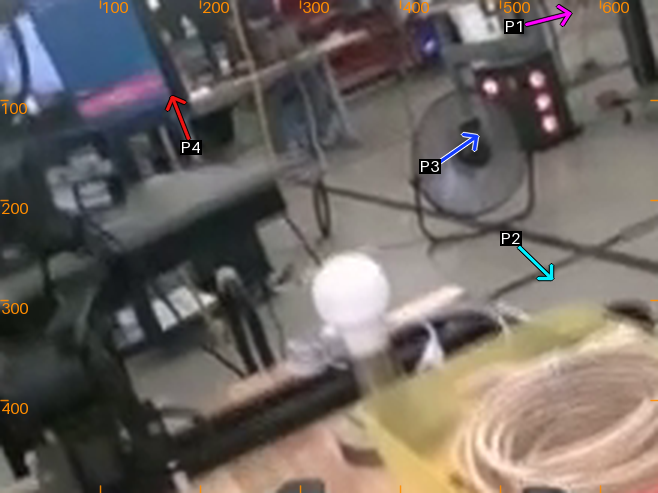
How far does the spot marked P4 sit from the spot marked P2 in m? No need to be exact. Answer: 2.5
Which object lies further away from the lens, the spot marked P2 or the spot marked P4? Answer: spot marked P2
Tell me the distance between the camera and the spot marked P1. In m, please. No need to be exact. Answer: 5.5
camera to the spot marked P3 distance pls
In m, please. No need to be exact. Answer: 4.3
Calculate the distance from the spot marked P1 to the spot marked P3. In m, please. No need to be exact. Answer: 1.6
